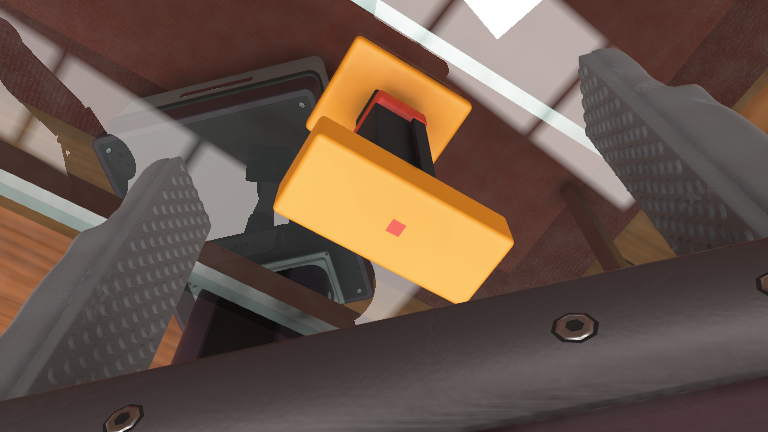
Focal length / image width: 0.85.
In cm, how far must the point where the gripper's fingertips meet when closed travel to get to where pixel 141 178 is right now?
6.6

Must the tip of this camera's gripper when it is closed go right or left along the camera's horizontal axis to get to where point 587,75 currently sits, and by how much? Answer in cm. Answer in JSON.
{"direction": "right", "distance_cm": 5.2}

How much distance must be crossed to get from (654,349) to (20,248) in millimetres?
1656

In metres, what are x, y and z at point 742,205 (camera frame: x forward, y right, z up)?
(0.098, 0.053, 0.002)

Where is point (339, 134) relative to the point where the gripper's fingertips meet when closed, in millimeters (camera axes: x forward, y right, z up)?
(147, -22, 21)

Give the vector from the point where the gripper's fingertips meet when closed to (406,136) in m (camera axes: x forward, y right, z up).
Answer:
(0.241, 0.015, 0.032)

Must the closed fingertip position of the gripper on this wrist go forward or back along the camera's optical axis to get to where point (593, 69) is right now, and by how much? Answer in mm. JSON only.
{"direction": "back", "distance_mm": 24}

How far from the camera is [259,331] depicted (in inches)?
41.76

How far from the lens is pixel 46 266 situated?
4.950ft

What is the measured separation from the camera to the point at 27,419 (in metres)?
0.08

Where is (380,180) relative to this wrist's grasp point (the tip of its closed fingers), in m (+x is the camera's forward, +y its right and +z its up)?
(0.145, -0.002, -0.002)

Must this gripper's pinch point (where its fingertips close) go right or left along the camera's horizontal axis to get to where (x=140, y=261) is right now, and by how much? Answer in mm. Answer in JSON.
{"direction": "left", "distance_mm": 55}

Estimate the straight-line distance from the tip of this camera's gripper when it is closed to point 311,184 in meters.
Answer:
0.15

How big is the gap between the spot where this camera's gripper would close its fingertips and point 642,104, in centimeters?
7.2

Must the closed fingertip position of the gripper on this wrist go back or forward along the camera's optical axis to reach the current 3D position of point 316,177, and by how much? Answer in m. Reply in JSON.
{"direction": "forward", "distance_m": 0.143}

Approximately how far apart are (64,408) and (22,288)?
1672 millimetres

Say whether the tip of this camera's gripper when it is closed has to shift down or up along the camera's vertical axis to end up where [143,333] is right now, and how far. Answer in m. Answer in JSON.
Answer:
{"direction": "down", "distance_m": 0.045}

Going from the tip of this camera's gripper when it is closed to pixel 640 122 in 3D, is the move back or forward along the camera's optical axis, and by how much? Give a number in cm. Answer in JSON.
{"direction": "back", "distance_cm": 5.2}

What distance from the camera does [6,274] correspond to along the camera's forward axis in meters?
1.52

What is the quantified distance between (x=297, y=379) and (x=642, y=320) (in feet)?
0.12
